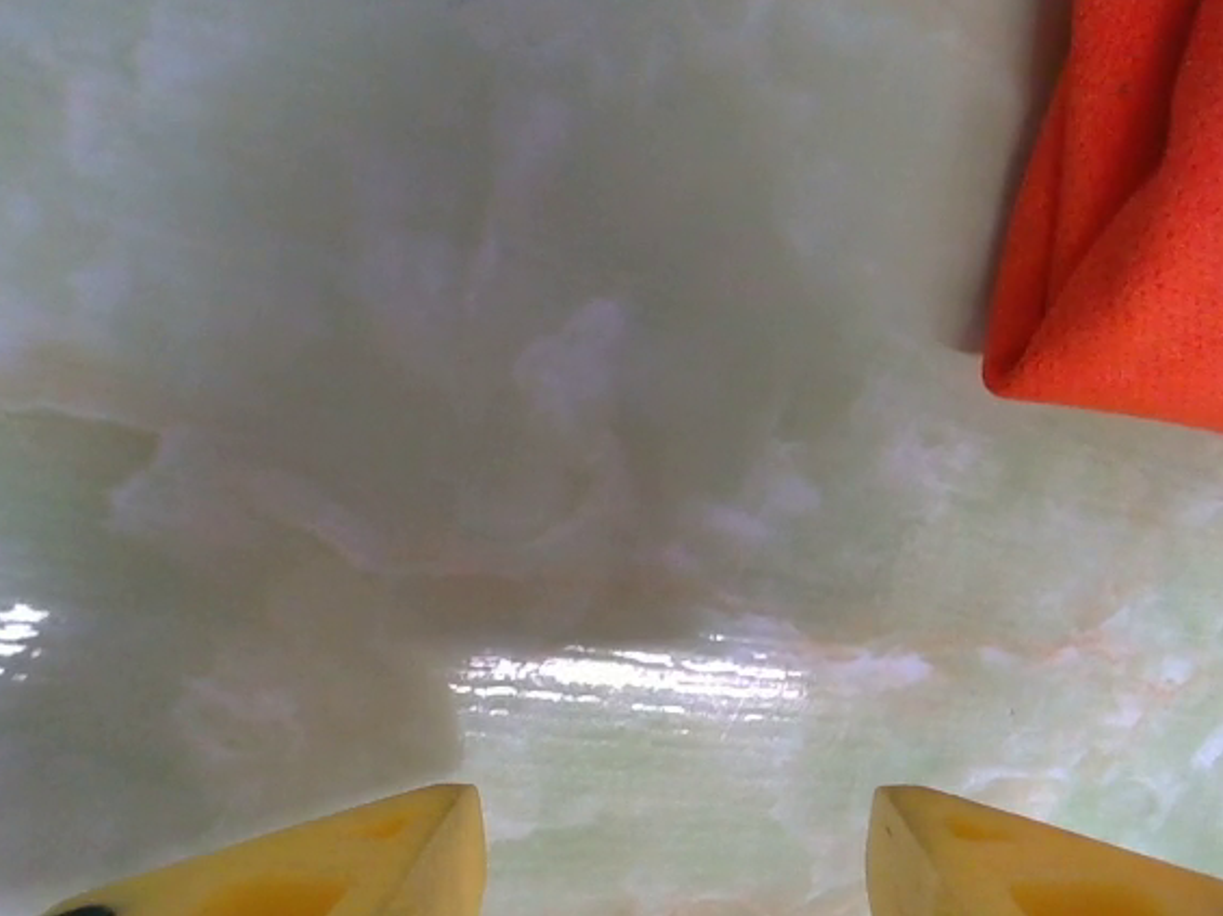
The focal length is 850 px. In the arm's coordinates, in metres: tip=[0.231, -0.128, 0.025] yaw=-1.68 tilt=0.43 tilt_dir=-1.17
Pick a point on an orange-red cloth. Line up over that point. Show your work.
Orange-red cloth: pixel (1176, 276)
Spot straight below the gripper: (632, 710)
Error right in the picture ~ 0.061 m
Error up in the picture ~ 0.054 m
Picture right, in the arm's axes = (cos(yaw), sin(yaw)) = (cos(-1.68), sin(-1.68)) = (-0.109, -0.994)
Picture up, in the arm's axes = (-sin(yaw), cos(yaw)) = (0.994, -0.109)
Move = error right * picture right + error up * picture up = 0.061 * (-0.109, -0.994) + 0.054 * (0.994, -0.109) = (0.047, -0.067) m
Target = tip + move = (0.231, -0.128) + (0.047, -0.067) = (0.278, -0.195) m
Length of the move = sqrt(0.047**2 + (-0.067)**2) = 0.082 m
Lined up before moving (within 0.02 m)? 0.082 >= 0.02, so no
